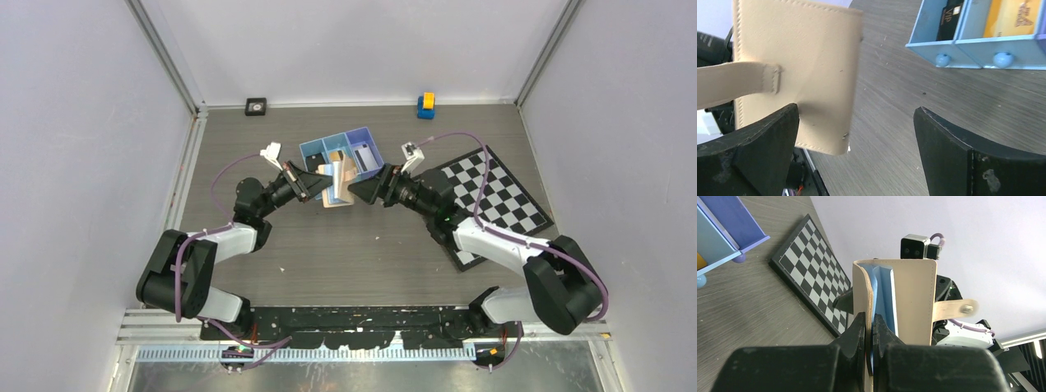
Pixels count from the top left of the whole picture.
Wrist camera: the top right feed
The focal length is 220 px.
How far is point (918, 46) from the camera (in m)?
0.29
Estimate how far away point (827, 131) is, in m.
0.17
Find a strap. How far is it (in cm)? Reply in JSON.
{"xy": [699, 88], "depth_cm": 11.7}
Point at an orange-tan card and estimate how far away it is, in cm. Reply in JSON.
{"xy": [1012, 6], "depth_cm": 25.9}
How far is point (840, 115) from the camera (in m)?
0.16
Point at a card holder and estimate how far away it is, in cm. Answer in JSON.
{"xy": [800, 60], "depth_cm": 14.8}
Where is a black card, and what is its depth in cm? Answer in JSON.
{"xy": [953, 12], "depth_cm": 32.3}
